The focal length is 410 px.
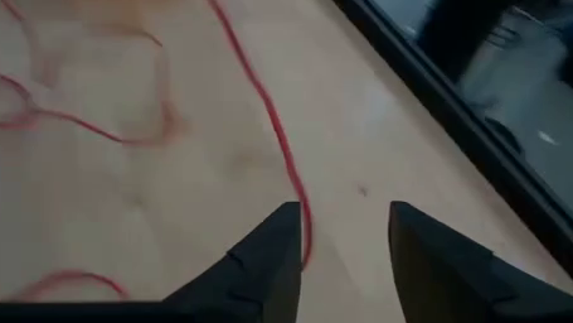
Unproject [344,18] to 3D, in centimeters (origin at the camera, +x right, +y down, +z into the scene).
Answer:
(5.3, -13.1, 36.8)

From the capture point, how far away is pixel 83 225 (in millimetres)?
217

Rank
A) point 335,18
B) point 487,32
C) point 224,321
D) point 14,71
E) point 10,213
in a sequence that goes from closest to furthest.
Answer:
point 224,321 < point 10,213 < point 14,71 < point 335,18 < point 487,32

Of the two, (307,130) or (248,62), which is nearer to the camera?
(307,130)

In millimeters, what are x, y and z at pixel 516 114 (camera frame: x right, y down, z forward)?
(892, -183, 1527)

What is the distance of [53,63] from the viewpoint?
28.0 cm

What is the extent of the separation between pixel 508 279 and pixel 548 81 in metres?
1.999

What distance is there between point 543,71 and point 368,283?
1.921 m

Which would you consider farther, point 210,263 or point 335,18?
point 335,18

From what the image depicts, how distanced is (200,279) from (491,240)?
235 millimetres

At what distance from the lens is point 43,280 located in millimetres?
199

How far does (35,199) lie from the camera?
22.2 centimetres

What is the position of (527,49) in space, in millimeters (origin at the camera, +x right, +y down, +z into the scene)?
(1112, -515, 1810)

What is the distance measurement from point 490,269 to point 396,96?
0.265 metres

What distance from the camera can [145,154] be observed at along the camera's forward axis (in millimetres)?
248

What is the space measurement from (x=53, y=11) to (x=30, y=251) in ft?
0.640

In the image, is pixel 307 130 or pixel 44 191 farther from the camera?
pixel 307 130

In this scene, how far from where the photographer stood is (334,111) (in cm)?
29.5

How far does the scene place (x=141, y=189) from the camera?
23.5 centimetres

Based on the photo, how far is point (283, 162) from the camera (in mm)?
261

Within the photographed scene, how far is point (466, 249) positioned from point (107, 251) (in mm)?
187

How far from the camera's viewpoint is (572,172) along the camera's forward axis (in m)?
1.381

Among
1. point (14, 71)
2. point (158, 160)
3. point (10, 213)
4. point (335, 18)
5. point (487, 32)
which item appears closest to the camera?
point (10, 213)
